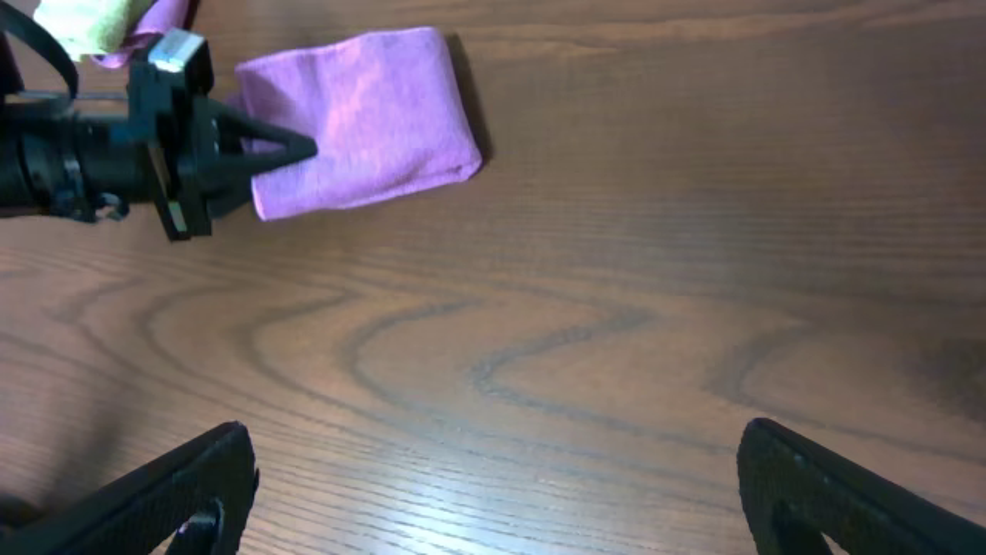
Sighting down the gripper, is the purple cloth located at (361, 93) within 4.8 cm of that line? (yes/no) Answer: No.
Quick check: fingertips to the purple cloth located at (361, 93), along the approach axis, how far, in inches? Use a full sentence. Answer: The axial distance from the jaws to the purple cloth located at (361, 93) is 11.4 in.
